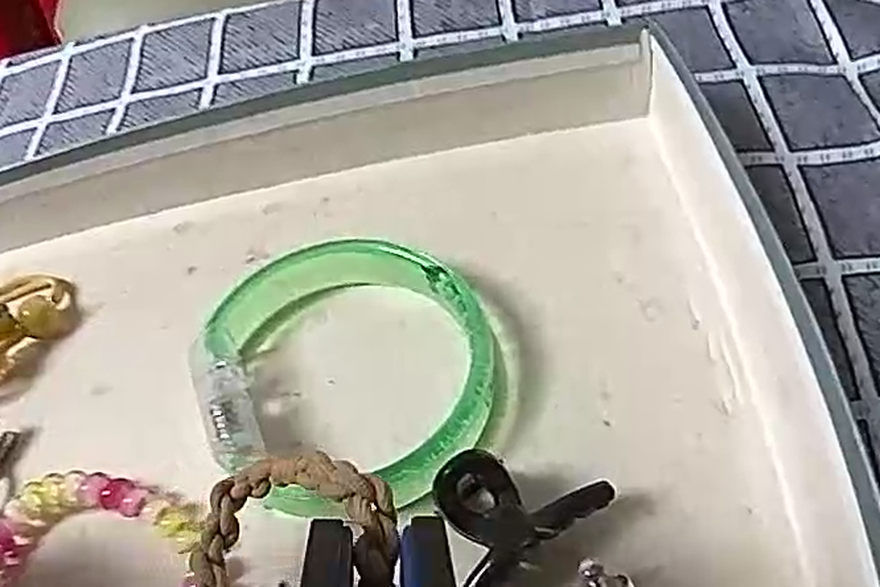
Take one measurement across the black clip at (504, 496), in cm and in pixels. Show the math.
True size ≈ 2.4 cm
Edge pixels: (469, 449), (540, 543)
Apparent size = √((540 - 469)² + (543 - 449)²) = 118 px
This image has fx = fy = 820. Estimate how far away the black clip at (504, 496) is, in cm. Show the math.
Depth = focal length × true size / apparent size = 820 × 2.4 / 118 = 16.7 cm
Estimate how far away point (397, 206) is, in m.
0.23
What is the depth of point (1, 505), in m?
0.20
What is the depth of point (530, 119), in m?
0.23
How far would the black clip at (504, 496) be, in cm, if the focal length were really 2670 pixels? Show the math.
Depth = focal length × true size / apparent size = 2670 × 2.4 / 118 = 54.3 cm
